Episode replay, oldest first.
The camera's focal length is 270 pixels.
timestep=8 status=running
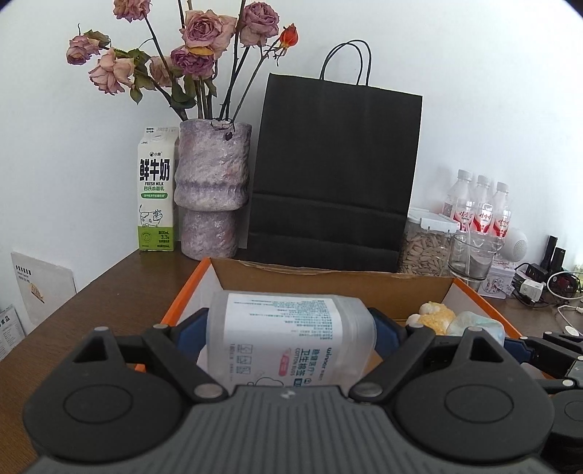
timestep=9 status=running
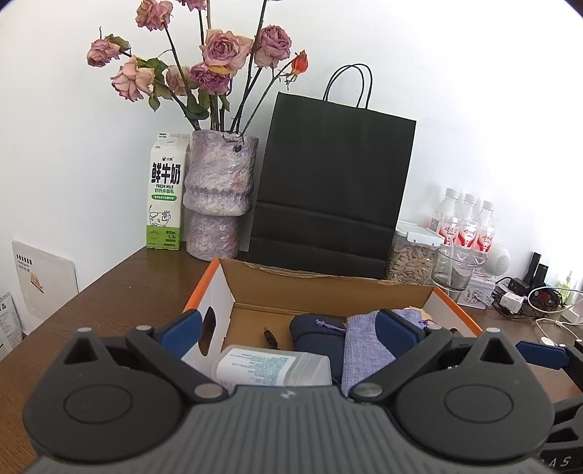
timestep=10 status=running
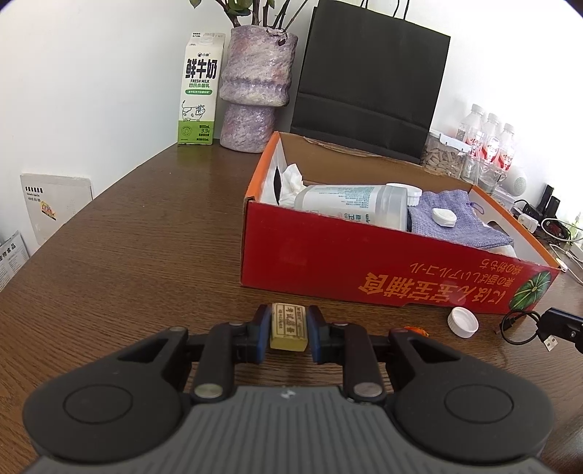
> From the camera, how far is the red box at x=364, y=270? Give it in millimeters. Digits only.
183
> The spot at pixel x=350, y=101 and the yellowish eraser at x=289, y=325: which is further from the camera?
spot at pixel x=350, y=101
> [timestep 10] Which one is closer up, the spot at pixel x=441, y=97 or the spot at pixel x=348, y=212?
spot at pixel x=348, y=212
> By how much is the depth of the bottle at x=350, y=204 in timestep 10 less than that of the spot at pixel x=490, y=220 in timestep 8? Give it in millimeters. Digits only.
287
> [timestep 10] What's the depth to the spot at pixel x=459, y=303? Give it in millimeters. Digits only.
204
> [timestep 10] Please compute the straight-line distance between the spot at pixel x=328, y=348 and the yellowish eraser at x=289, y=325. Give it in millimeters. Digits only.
41
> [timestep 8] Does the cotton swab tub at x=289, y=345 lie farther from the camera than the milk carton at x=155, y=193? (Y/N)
N
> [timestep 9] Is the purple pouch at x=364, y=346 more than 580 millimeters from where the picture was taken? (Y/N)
N
